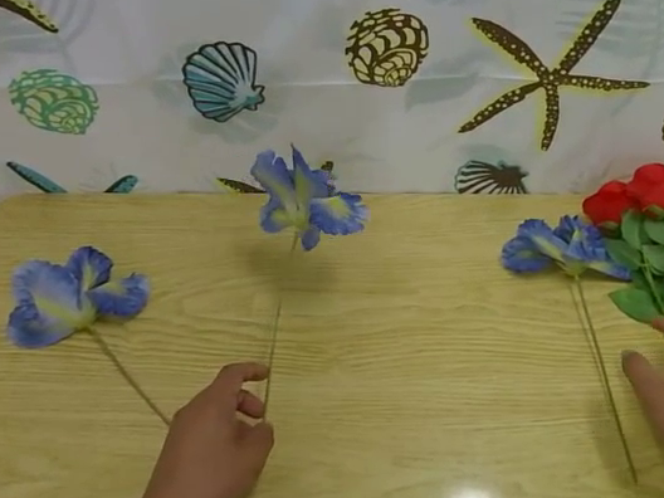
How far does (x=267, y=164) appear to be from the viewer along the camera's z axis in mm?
577

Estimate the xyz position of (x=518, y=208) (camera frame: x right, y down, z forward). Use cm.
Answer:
(22.8, -5.5, 75.7)

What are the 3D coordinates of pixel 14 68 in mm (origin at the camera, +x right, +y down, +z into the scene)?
(-313, -200, 637)

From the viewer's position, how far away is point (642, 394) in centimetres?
47.7

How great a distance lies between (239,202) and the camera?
774 mm

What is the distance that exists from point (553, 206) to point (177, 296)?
17.72 inches

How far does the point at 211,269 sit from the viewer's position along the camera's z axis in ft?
2.304

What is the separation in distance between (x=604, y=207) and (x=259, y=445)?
1.497 ft

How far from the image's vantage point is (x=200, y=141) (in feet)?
2.365

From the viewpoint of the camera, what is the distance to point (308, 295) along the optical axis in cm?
67.8

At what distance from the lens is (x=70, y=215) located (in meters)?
0.757

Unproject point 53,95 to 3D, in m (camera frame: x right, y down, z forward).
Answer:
(-0.285, -0.177, 0.664)

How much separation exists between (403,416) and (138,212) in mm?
396

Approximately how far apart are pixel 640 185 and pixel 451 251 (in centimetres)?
22.2

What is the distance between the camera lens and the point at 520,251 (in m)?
0.684

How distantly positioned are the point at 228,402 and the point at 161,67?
1.224ft

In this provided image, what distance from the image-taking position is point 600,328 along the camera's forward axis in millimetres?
636

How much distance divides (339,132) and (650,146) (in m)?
0.359
